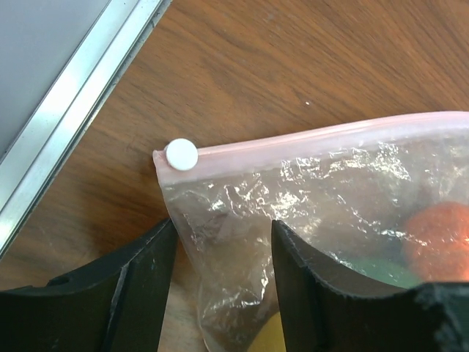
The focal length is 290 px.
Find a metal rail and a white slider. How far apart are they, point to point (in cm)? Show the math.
Metal rail: at (67, 125), depth ≈ 13.7 cm
White slider: at (181, 154), depth ≈ 13.7 cm
Offset across the image ≈ 5.7 cm
Depth offset = 13.7 - 13.7 = 0.0 cm
Straight-line distance = √(offset across the image² + depth offset²) = √(5.7² + 0.0²) = 5.7 cm
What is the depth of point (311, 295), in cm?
7.3
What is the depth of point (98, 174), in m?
0.143
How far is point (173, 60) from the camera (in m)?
0.155
